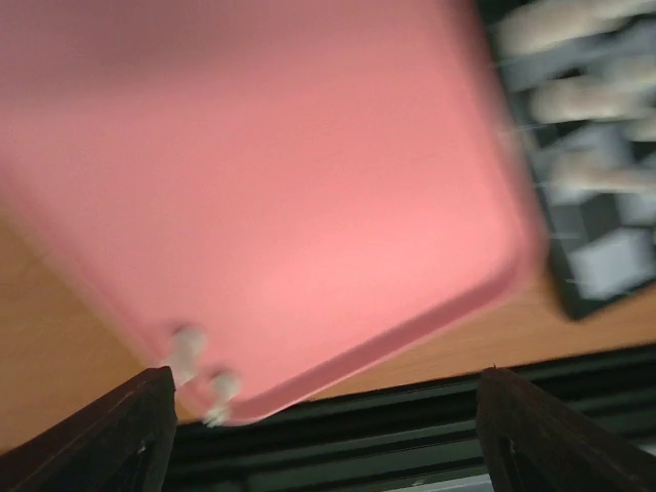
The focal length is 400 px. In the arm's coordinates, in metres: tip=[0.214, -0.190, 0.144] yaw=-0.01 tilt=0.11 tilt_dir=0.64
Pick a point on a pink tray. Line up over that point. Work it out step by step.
Pink tray: at (285, 176)
Going straight down, the gripper lands at: (305, 226)
Gap right in the image ~ -0.009 m
Gap up in the image ~ 0.027 m
Image right, in the arm's axes = (cos(yaw), sin(yaw)) = (cos(-0.01), sin(-0.01)) = (1.000, -0.010)
Image up, in the arm's axes = (-sin(yaw), cos(yaw)) = (0.010, 1.000)
Move = gap right * image right + gap up * image up = -0.009 * (1.000, -0.010) + 0.027 * (0.010, 1.000) = (-0.009, 0.027) m
New position = tip + move = (0.214, -0.190) + (-0.009, 0.027) = (0.205, -0.163) m
Distance to move = sqrt((-0.009)**2 + 0.027**2) = 0.028 m
Lined up already (within 0.02 m)? 0.028 >= 0.02, so no
